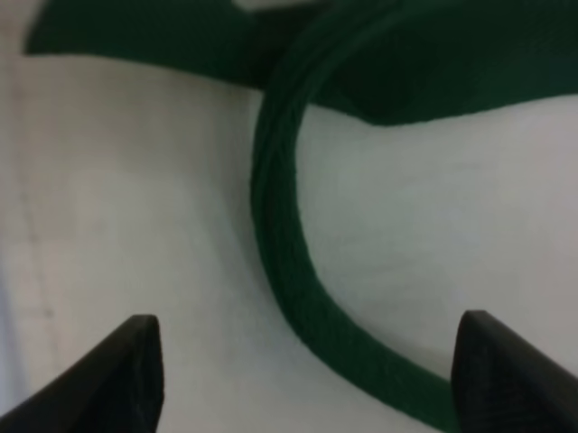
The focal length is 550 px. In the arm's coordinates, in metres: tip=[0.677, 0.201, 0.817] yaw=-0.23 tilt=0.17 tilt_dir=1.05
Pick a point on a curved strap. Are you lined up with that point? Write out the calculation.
Curved strap: at (290, 261)
Spot straight below the gripper: (293, 260)
Gap right in the image ≈ -0.001 m
Gap up in the image ≈ 0.000 m
Image right, in the arm's axes = (cos(yaw), sin(yaw)) = (cos(-0.23), sin(-0.23)) = (0.974, -0.228)
Image up, in the arm's axes = (-sin(yaw), cos(yaw)) = (0.228, 0.974)
Move = gap right · image right + gap up · image up = -0.001 · (0.974, -0.228) + 0.000 · (0.228, 0.974) = (-0.001, 0.000) m
Goal = tip + move = (0.677, 0.201) + (-0.001, 0.000) = (0.676, 0.201) m
Distance to move = √((-0.001)² + 0.000²) = 0.001 m
Lined up (within 0.02 m)? 0.001 < 0.02, so yes
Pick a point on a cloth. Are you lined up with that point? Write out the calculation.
Cloth: at (275, 203)
Spot straight below the gripper: (293, 260)
Gap right in the image ≈ -0.006 m
Gap up in the image ≈ 0.020 m
Image right, in the arm's axes = (cos(yaw), sin(yaw)) = (cos(-0.23), sin(-0.23)) = (0.974, -0.228)
Image up, in the arm's axes = (-sin(yaw), cos(yaw)) = (0.228, 0.974)
Move = gap right · image right + gap up · image up = -0.006 · (0.974, -0.228) + 0.020 · (0.228, 0.974) = (-0.001, 0.021) m
Goal = tip + move = (0.677, 0.201) + (-0.001, 0.021) = (0.676, 0.222) m
Distance to move = √((-0.001)² + 0.021²) = 0.021 m
Lined up (within 0.02 m)? 0.021 ≥ 0.02, so no
